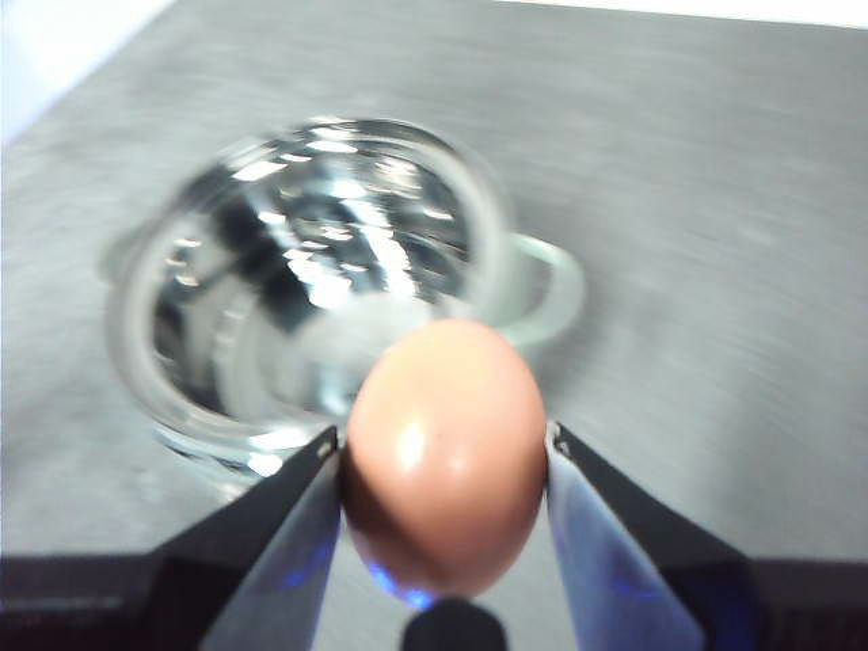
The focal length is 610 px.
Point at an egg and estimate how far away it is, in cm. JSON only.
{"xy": [444, 455], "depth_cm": 10.7}
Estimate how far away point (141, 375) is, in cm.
32.5
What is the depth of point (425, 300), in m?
0.447
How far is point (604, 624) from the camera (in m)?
0.096
